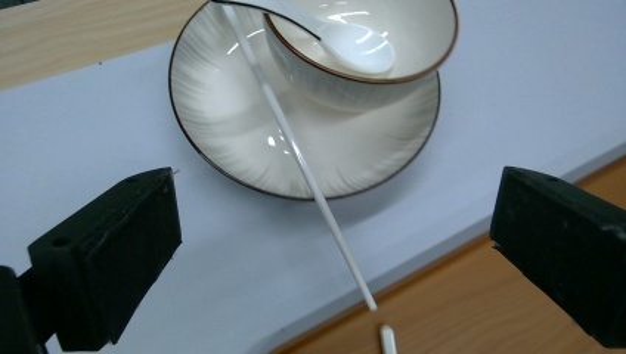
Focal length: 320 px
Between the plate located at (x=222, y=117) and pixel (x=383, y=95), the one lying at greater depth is the plate located at (x=222, y=117).
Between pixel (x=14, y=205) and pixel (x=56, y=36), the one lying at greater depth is pixel (x=56, y=36).
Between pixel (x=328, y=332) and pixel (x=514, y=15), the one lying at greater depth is pixel (x=514, y=15).
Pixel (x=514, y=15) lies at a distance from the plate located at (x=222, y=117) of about 277 mm.
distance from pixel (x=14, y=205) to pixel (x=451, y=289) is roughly 276 mm
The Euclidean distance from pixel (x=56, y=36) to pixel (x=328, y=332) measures 313 mm.
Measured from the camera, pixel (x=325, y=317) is 191 mm away.
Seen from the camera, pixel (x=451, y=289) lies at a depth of 200 mm.
